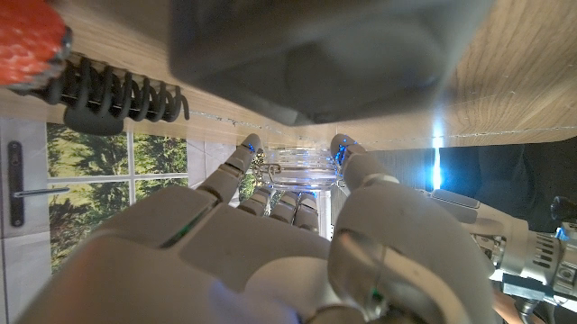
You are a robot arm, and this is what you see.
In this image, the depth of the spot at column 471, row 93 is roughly 18 centimeters.
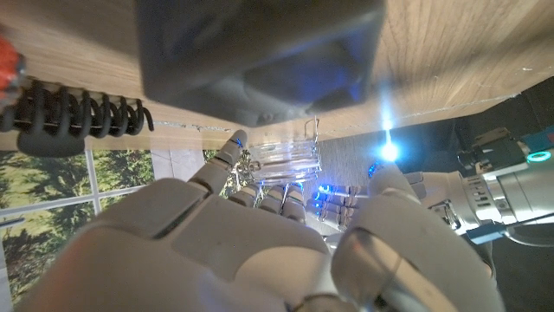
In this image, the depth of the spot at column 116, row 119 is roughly 16 centimeters.
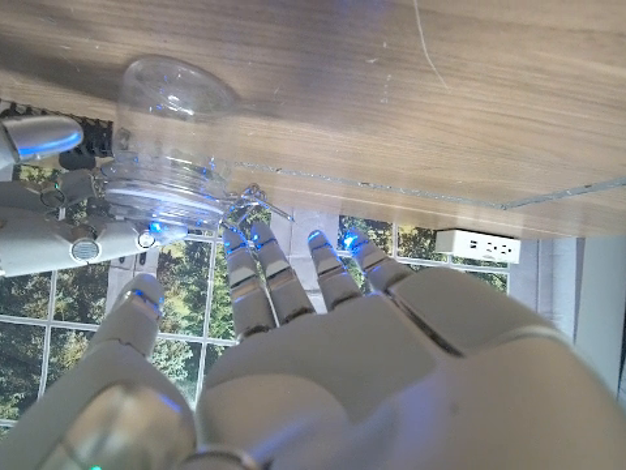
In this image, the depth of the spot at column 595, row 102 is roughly 17 centimeters.
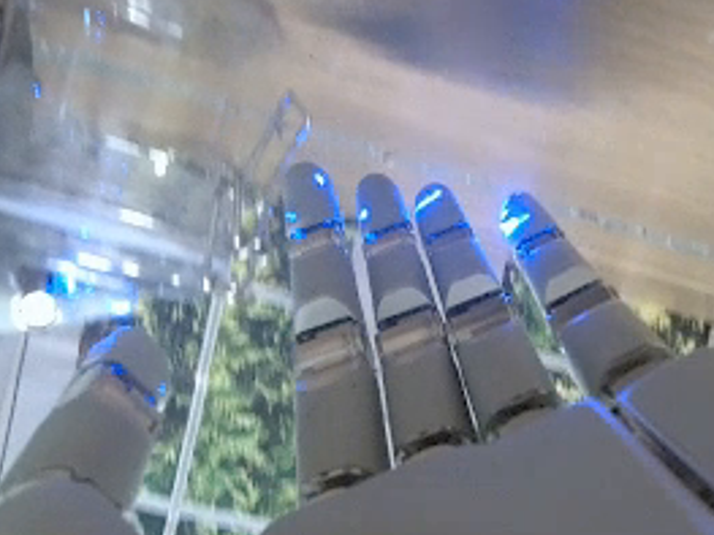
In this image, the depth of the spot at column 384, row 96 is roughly 24 centimeters.
